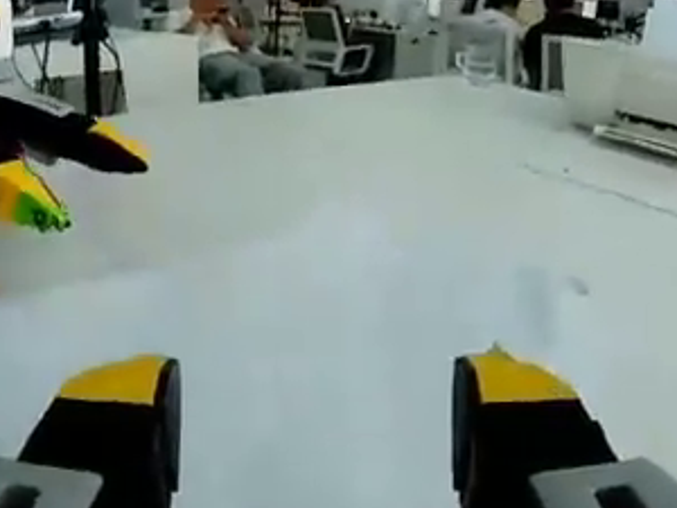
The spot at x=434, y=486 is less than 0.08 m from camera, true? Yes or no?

No.

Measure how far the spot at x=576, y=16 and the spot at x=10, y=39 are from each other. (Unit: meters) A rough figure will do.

2.56 m.

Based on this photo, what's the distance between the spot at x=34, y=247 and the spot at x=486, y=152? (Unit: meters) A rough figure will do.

0.49 m.

